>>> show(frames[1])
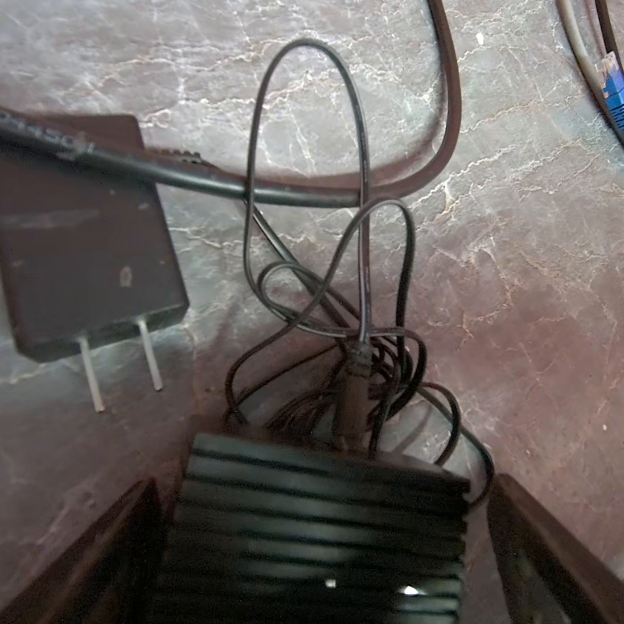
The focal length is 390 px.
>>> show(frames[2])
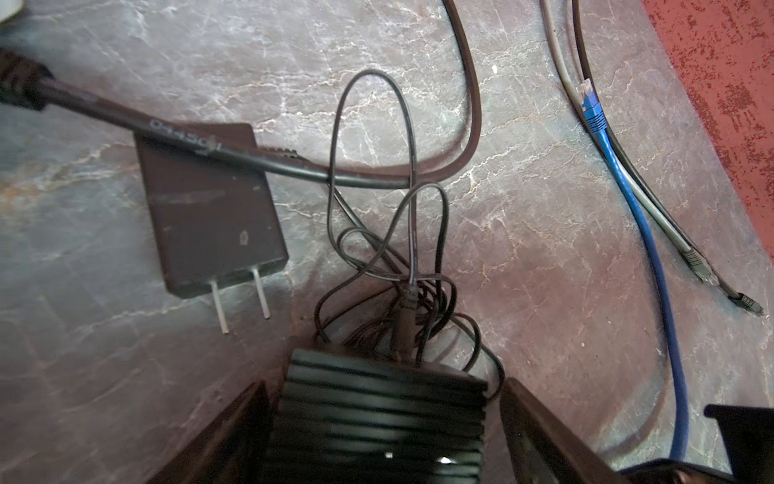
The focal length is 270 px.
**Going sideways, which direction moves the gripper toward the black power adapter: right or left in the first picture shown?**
left

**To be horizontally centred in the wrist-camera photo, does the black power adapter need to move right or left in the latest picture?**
right

